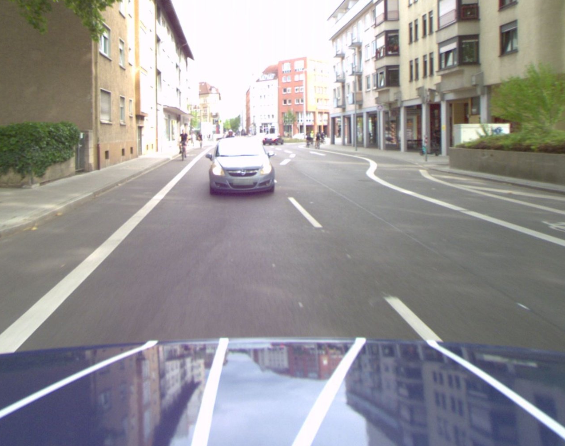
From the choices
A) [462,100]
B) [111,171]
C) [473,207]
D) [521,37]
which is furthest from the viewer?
[462,100]

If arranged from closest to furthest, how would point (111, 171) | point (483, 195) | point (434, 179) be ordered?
1. point (483, 195)
2. point (434, 179)
3. point (111, 171)

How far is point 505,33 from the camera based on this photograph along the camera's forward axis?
62.9 feet

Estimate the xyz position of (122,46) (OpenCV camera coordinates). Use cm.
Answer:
(-843, -905, 1877)

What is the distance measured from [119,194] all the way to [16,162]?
2.88 m

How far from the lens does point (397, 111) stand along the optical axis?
33.3m

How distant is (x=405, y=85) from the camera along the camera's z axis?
96.2 ft

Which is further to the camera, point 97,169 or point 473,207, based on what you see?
point 97,169

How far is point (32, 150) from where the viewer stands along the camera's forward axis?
33.3 feet

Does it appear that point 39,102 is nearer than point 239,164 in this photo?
No

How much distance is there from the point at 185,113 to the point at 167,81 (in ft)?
31.8

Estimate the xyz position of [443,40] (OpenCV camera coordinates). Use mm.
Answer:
(8650, -10048, 22159)

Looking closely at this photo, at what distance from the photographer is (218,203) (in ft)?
32.1

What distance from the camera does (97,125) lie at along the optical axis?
15136 millimetres

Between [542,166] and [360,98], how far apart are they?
27382mm

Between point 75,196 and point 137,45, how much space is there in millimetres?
14992

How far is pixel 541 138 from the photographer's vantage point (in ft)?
44.6

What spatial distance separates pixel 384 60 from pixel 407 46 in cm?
193

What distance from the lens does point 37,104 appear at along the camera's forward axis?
1424cm

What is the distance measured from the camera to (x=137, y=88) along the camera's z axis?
71.9ft

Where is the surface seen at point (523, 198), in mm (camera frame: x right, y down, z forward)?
(5840, -738, 11182)

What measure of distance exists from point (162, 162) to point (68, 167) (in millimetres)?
8868

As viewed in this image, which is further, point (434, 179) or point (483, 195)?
point (434, 179)
